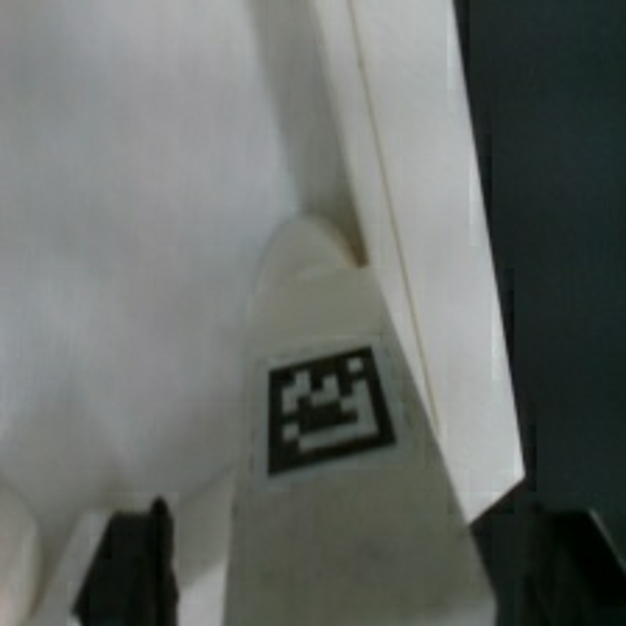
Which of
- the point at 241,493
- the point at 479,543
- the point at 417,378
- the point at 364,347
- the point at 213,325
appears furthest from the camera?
the point at 479,543

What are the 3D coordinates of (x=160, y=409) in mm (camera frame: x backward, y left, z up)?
(-143, 51, -18)

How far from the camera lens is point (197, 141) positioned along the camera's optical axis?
0.126 metres

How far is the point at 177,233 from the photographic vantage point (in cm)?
13.1

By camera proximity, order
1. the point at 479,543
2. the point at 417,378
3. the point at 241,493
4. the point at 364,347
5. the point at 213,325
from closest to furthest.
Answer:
the point at 241,493 < the point at 364,347 < the point at 417,378 < the point at 213,325 < the point at 479,543

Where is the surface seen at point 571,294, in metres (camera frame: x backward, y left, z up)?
(-0.149, -0.086, 0.003)

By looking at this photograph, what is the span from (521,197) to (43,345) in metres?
0.151

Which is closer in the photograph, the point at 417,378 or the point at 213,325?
the point at 417,378

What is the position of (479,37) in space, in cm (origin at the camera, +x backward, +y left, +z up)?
(-12.9, -4.7, 4.4)

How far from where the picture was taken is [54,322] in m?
0.134

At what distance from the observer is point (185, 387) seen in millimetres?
142

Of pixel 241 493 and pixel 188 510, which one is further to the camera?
pixel 188 510

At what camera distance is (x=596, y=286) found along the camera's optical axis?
0.150 meters

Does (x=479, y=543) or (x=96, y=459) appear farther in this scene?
(x=479, y=543)

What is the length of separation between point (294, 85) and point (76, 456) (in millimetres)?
97

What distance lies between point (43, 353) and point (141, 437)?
32 millimetres

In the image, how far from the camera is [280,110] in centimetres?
12.6

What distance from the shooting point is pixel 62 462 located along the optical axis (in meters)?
0.144

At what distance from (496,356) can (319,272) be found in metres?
0.050

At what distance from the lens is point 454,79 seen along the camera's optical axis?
102 mm

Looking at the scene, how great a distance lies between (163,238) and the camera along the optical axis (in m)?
0.131

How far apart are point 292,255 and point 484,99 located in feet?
0.211
